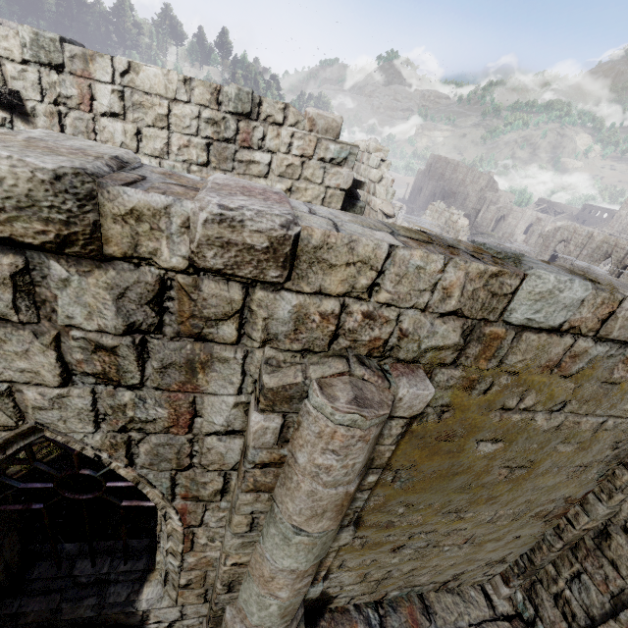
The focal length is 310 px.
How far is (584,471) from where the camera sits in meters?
4.29

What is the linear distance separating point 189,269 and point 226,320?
0.40m

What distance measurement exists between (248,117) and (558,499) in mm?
7470

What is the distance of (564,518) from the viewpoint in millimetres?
5027

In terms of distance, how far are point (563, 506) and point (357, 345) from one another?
200 inches

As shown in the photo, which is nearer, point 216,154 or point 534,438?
point 534,438

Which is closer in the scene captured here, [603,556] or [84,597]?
[84,597]

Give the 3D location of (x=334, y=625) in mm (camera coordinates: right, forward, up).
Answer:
(319, 4984, -4945)

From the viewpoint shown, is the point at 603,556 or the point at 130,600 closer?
the point at 130,600

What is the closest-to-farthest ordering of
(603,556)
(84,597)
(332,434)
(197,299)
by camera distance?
(197,299), (332,434), (84,597), (603,556)

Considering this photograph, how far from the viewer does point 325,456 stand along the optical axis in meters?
2.23

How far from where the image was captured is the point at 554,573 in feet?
17.6

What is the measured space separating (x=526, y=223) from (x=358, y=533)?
7812 centimetres

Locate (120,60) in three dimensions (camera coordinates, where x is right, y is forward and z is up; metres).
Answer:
(-2.64, 4.29, 3.46)

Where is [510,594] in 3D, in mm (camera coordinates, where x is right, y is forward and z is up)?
(3684, 5879, -5245)

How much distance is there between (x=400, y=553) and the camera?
4.56 metres

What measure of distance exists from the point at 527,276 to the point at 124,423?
3215mm

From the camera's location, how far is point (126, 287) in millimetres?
1840

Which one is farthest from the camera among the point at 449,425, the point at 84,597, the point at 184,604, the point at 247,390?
the point at 184,604

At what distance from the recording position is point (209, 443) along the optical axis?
2639mm

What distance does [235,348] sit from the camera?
2.20 meters

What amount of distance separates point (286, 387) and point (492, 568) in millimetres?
6383

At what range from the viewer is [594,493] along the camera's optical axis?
469 centimetres
